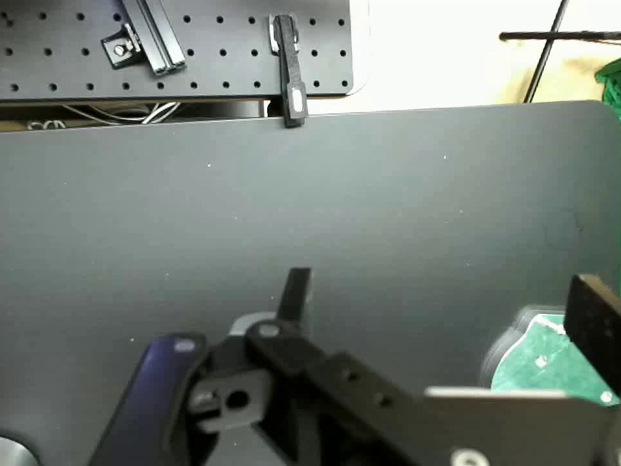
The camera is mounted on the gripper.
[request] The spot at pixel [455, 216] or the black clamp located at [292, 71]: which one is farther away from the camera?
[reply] the spot at pixel [455, 216]
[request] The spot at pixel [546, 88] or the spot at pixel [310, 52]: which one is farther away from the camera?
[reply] the spot at pixel [546, 88]
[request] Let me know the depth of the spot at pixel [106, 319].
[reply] roughly 19.2 inches
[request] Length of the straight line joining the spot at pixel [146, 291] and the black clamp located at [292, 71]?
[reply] roughly 10.3 inches
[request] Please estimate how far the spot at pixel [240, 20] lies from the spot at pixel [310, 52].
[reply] roughly 2.8 inches
